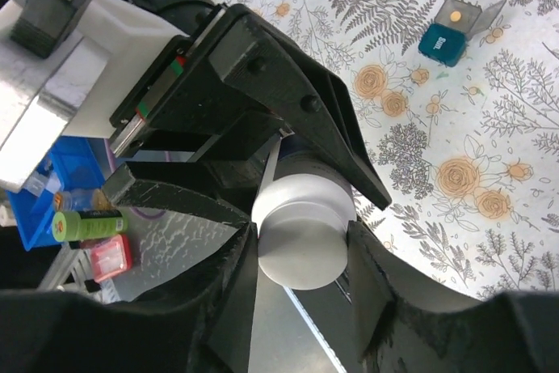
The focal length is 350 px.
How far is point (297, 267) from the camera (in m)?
0.15
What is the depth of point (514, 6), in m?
0.33
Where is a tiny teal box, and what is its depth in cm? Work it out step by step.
Location: (443, 40)
Opposite edges: (423, 35), (463, 53)
Size in the image = √((463 − 423)² + (53 − 35)²) = 44 px
Physical size ≈ 4.3 cm
Distance from the camera = focal length × physical size / size in the image = 350 × 4.3 / 44 = 34.2 cm
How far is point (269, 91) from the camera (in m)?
0.14
